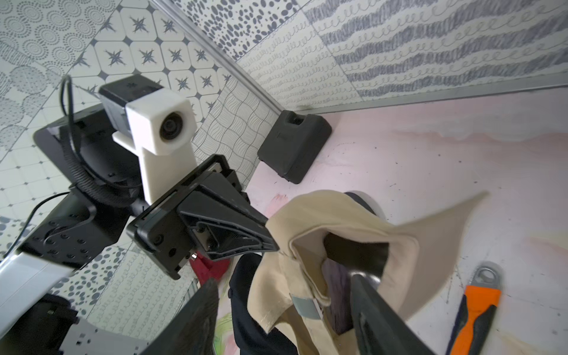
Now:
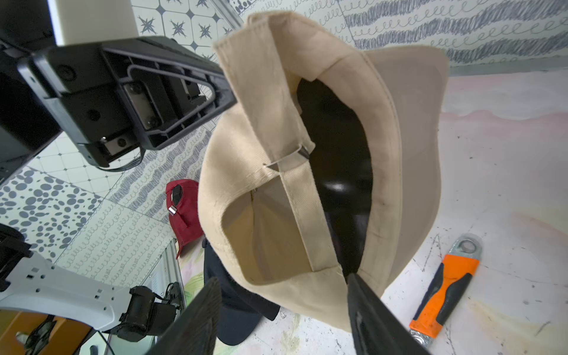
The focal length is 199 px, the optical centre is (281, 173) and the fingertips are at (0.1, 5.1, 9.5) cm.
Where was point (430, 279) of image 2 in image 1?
[456, 312]
